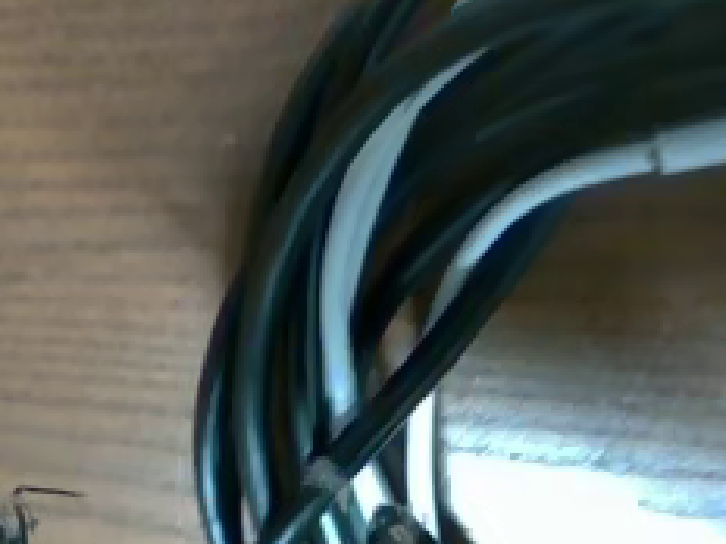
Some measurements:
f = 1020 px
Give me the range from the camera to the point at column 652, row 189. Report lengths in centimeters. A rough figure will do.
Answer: 13 centimeters
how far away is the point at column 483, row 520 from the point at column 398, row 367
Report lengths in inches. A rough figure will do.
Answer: 1 inch
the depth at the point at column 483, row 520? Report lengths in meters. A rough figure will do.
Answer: 0.14 meters
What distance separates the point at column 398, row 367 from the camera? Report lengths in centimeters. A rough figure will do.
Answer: 12 centimeters
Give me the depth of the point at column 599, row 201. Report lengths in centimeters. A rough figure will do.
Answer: 13 centimeters
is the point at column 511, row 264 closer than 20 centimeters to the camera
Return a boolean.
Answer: True
